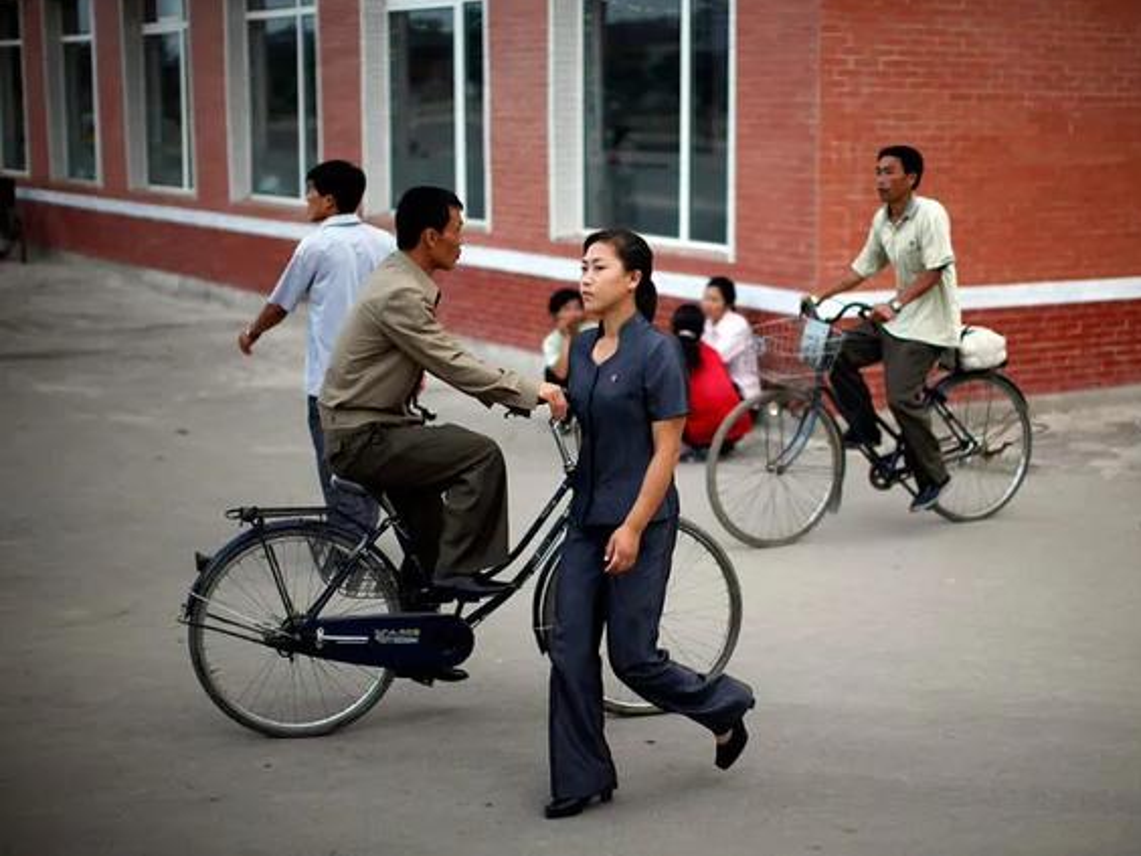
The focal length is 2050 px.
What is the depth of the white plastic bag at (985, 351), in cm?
1003.1
